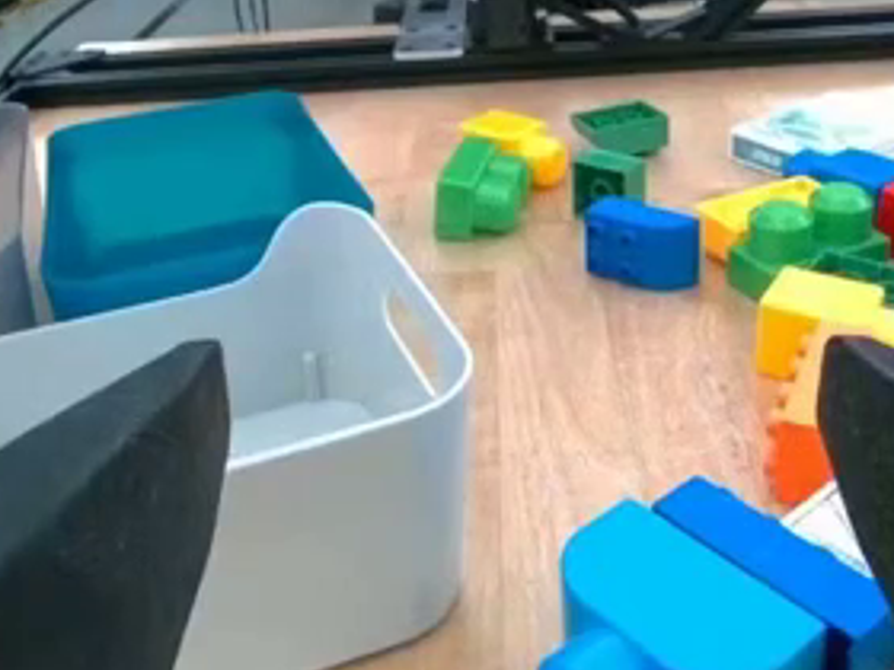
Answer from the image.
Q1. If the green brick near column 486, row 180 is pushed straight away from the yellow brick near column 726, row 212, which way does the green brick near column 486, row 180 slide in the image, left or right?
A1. left

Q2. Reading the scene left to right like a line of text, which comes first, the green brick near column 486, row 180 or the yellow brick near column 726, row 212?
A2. the green brick

